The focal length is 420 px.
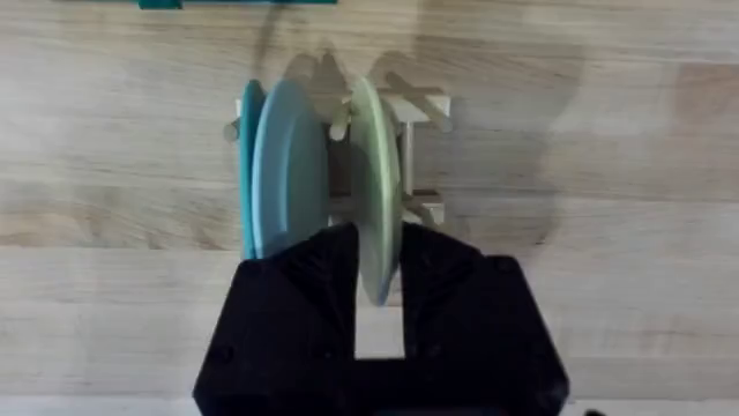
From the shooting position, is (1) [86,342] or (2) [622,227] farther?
(1) [86,342]

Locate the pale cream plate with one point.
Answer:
(375,184)

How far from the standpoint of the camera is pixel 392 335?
0.328 metres

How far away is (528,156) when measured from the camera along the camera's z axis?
279mm

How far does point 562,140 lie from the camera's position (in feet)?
0.906

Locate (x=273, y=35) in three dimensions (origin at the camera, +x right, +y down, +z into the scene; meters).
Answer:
(-0.060, -0.098, 0.248)

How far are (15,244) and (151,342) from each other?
0.379ft

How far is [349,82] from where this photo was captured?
258mm

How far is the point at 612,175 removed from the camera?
0.938 feet

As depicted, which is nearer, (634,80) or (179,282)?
(634,80)

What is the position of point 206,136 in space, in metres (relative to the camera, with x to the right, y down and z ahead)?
(-0.107, -0.042, 0.269)

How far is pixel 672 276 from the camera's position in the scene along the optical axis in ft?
1.039

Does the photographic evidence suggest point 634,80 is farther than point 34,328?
No

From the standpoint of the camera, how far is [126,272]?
0.994 feet

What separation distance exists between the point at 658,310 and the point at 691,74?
178mm

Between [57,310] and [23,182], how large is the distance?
10.1cm

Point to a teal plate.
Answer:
(283,173)

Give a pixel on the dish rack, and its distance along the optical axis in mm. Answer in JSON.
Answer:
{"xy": [430, 106], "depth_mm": 256}

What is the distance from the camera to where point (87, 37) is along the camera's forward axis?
24.6 centimetres

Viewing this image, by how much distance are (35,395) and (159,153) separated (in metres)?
0.243
